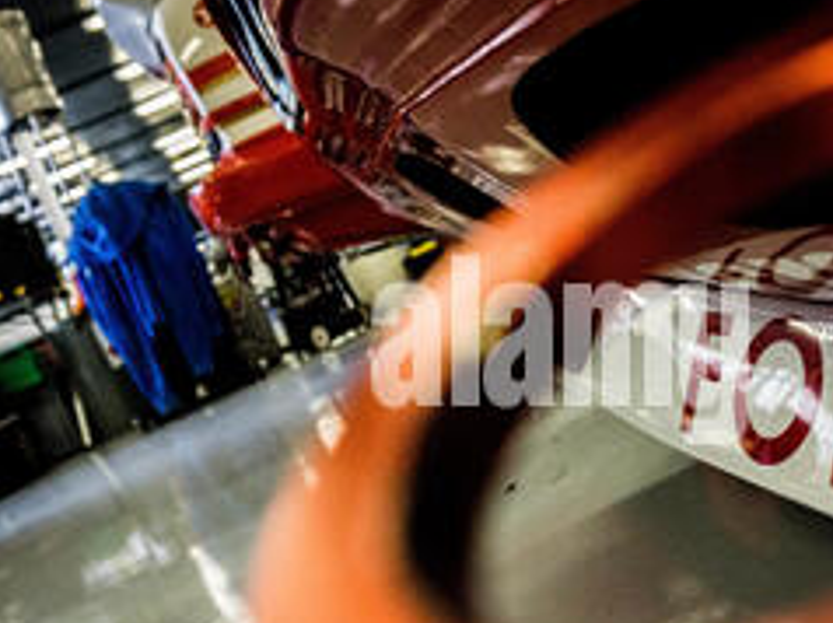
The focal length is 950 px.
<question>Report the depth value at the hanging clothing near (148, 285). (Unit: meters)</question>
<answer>3.560 m</answer>
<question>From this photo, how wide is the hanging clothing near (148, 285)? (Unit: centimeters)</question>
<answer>46.4 cm</answer>
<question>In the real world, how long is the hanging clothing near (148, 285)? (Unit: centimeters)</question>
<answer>87.3 cm</answer>
